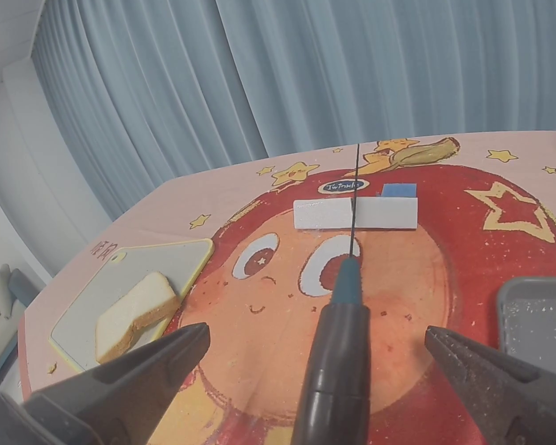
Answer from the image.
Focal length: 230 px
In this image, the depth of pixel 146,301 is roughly 19.8 centimetres.
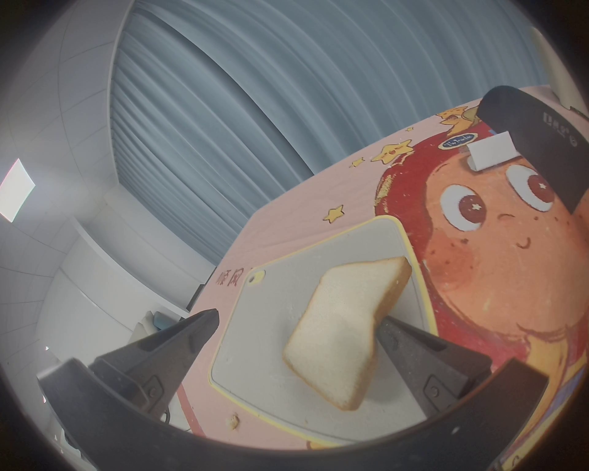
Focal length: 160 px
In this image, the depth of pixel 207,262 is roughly 319.7 centimetres.
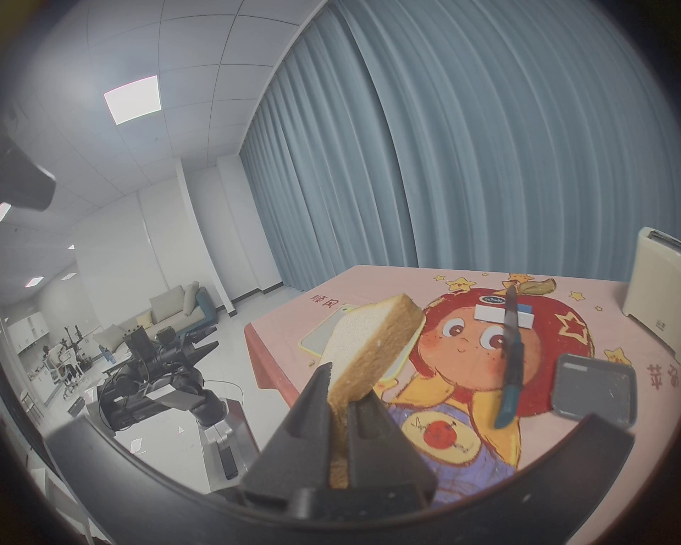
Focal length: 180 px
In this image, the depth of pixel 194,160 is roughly 248.8 centimetres.
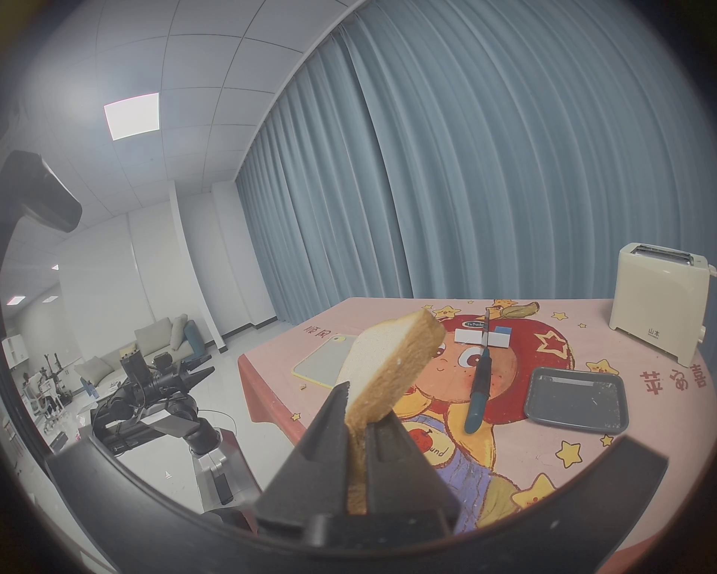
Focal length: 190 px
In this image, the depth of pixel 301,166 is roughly 161.7 centimetres.
